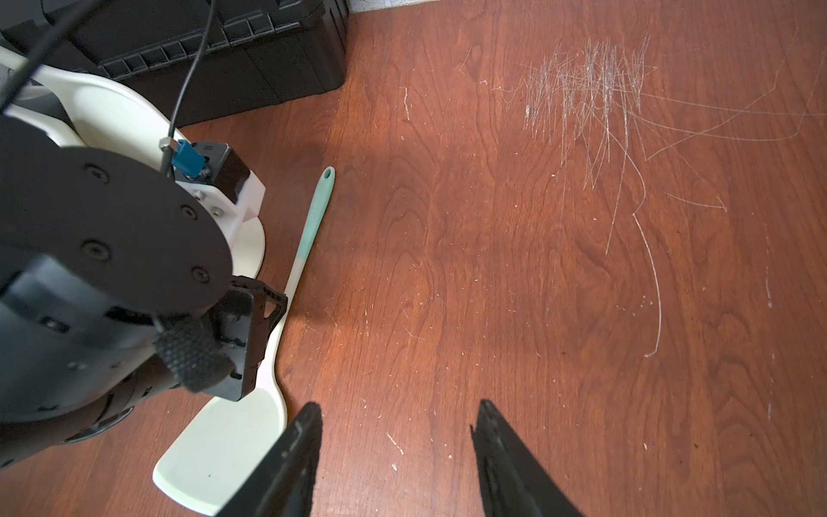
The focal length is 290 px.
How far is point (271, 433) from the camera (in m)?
0.249
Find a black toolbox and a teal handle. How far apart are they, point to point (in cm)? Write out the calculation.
Black toolbox: at (274, 58), depth ≈ 35.3 cm
Teal handle: at (323, 192), depth ≈ 33.3 cm
Offset in the image plane ≈ 17.0 cm
Depth offset = 35.3 - 33.3 = 2.0 cm
Total distance = sqrt(offset in the image plane^2 + depth offset^2) = sqrt(17.0^2 + 2.0^2) = 17.1 cm
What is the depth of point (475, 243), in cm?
28.1
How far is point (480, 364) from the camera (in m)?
0.245
